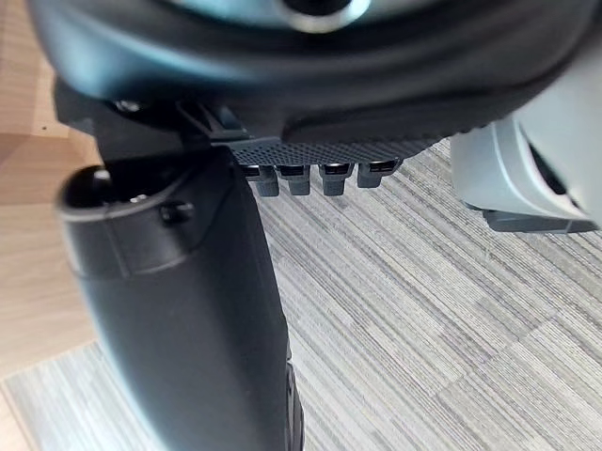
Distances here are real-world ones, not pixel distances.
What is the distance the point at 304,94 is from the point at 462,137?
0.531 feet

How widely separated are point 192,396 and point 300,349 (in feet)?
2.535

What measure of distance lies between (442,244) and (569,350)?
10.40 inches

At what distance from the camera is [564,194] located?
11.0 cm

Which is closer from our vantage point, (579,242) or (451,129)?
(451,129)

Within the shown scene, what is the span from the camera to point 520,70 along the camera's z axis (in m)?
0.044

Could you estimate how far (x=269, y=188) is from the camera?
12.4 centimetres

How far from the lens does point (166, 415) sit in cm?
5.8

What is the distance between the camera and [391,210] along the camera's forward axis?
0.589m

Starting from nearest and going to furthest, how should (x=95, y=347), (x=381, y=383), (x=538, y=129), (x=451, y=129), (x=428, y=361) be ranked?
(x=451, y=129)
(x=538, y=129)
(x=428, y=361)
(x=381, y=383)
(x=95, y=347)

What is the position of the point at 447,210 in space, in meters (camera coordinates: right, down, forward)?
(0.264, -0.034, 0.535)

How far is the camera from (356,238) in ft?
2.096

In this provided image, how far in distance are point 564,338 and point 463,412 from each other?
9.63 inches

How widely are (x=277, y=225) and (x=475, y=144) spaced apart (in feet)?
2.026

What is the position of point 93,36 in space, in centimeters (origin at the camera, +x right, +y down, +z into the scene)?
(-2.8, -2.5, 3.6)

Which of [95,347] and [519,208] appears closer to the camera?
[519,208]

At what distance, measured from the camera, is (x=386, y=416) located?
2.202ft

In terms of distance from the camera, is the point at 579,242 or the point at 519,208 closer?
the point at 519,208

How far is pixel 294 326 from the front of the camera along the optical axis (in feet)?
2.531

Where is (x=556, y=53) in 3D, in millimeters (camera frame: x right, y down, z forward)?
(39, -27, 43)

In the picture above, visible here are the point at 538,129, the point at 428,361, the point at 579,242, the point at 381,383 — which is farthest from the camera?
the point at 381,383

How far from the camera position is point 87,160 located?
0.978 metres

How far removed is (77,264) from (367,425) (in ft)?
2.733
